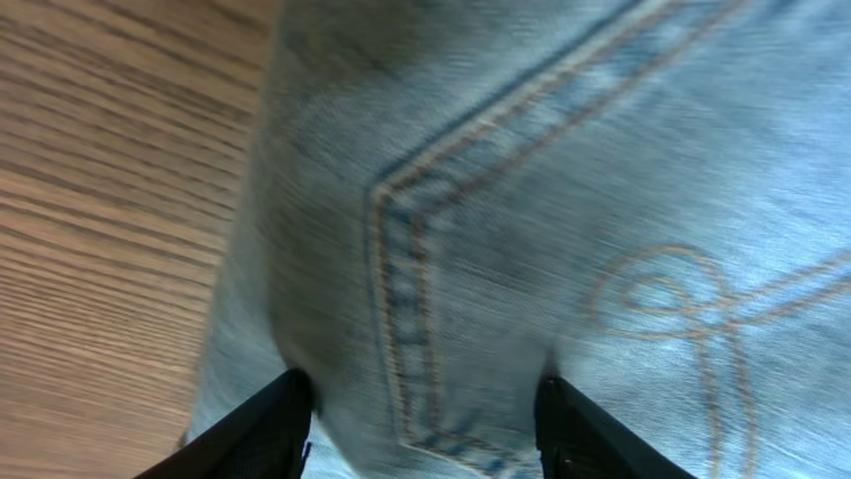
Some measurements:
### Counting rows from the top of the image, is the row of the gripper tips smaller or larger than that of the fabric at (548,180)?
The row number is larger for the gripper tips.

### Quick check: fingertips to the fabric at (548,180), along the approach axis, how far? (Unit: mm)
Still 29 mm.

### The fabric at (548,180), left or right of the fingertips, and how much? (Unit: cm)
Roughly 3.0 cm right.

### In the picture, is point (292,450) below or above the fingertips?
In the picture, point (292,450) is below the fingertips.

